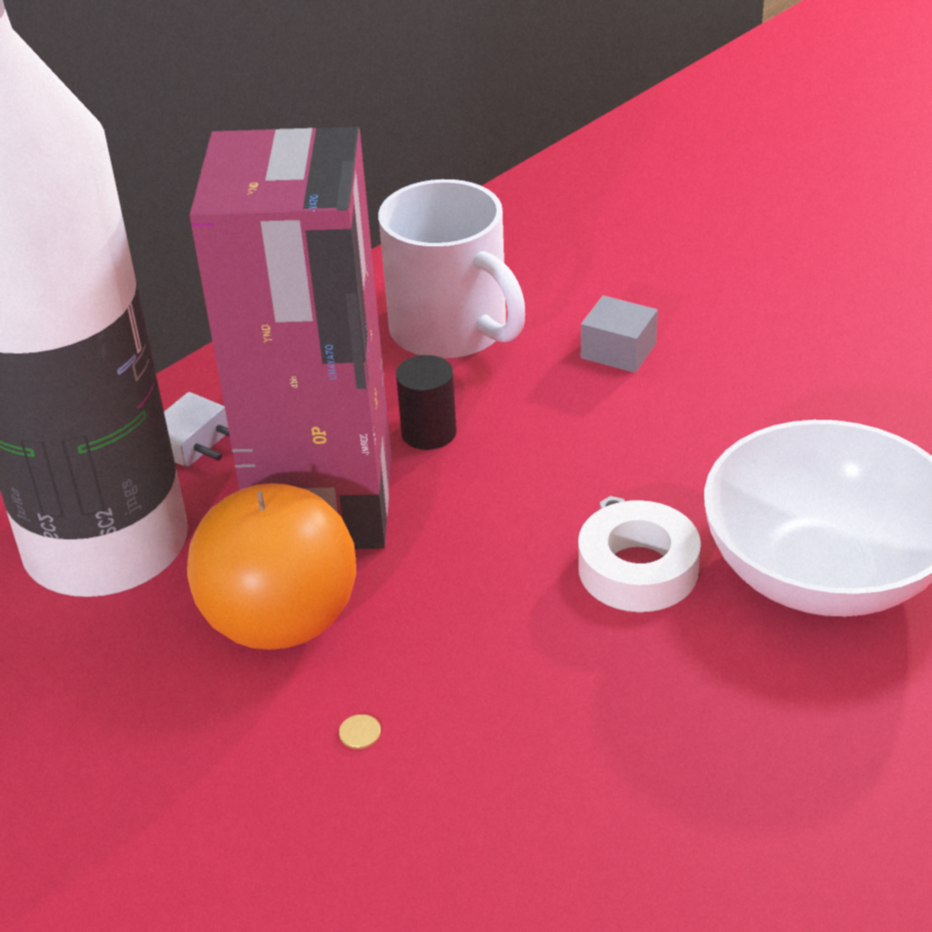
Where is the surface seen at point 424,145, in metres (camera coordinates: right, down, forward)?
(-0.039, -0.303, 1.529)

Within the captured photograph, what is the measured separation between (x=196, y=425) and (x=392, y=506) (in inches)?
4.80

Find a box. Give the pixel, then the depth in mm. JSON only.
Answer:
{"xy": [296, 316], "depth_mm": 741}

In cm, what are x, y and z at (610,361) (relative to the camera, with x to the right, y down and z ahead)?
(8.5, -6.1, 94.5)

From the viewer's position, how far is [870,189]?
1081 mm

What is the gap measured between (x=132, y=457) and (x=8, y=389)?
72mm

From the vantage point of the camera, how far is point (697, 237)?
3.434 ft

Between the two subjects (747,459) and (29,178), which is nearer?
(29,178)

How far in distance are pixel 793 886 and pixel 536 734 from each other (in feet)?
0.44

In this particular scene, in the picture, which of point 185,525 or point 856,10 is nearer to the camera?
point 185,525

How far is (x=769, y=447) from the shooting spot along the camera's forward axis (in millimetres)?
833

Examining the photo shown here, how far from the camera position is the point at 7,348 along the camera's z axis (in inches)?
28.32

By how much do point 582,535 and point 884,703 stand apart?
0.17 metres

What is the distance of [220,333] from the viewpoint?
0.75 m

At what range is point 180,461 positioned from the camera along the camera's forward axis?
35.11 inches

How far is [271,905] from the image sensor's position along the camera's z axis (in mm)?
679

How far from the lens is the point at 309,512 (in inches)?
29.90

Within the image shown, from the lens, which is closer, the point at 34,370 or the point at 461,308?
the point at 34,370
